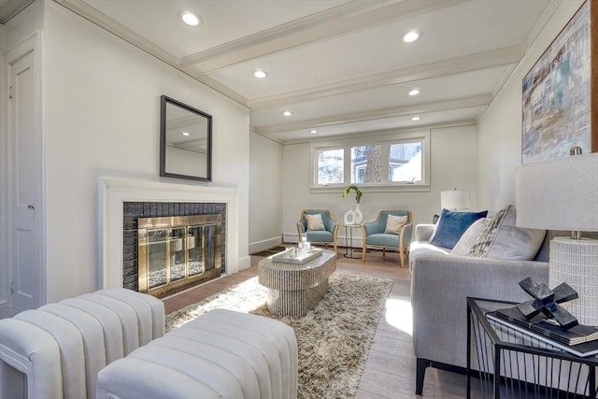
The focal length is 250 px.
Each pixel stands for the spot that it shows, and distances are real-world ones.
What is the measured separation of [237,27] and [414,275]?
2.41 m

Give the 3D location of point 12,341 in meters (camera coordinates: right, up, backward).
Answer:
(-1.12, -0.56, -0.99)

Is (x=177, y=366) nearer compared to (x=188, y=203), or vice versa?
(x=177, y=366)

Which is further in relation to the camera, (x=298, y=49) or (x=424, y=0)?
(x=298, y=49)

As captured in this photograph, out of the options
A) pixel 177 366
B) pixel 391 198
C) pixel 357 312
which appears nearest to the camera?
pixel 177 366

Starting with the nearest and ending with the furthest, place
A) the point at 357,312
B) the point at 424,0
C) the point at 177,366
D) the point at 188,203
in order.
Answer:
the point at 177,366
the point at 424,0
the point at 357,312
the point at 188,203

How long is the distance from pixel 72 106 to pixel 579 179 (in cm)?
296

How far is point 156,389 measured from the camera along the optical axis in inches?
28.6

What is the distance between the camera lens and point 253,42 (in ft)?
7.73

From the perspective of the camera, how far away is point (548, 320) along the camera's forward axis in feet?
2.96

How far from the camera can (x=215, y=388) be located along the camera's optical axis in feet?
2.38

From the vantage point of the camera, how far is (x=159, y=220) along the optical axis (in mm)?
2551

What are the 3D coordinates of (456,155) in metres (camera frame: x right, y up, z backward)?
(2.85, 0.80, -4.57)

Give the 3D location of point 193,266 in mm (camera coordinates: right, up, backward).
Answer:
(-1238, -793, -2971)

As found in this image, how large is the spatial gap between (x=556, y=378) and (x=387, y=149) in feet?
14.6

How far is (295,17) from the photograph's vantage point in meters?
2.09

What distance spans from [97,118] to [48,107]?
1.03ft

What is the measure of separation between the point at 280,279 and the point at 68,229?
5.50ft

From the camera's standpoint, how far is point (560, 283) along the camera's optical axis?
0.90 meters

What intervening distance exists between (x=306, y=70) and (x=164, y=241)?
2.46 metres

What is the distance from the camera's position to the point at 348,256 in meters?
4.60

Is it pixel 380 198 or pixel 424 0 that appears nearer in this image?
pixel 424 0

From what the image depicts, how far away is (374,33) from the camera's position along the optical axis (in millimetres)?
2248
